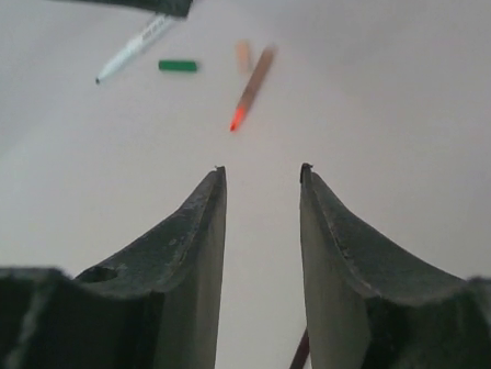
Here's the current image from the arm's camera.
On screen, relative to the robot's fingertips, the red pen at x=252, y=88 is higher.
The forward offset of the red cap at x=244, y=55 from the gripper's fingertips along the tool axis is 0.30 m.
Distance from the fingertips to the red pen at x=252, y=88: 0.34 m.
